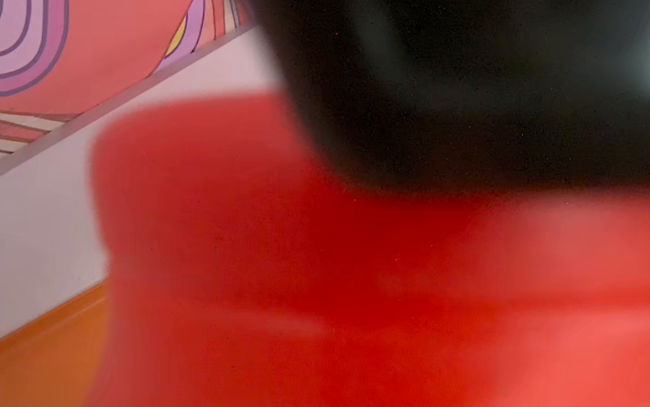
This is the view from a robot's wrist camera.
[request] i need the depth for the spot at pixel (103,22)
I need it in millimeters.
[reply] roughly 556 millimeters
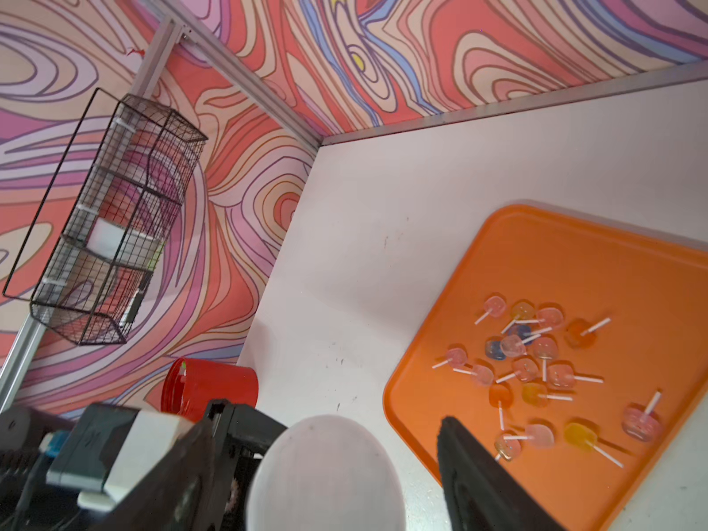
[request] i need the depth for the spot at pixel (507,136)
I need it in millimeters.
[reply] roughly 449 millimeters
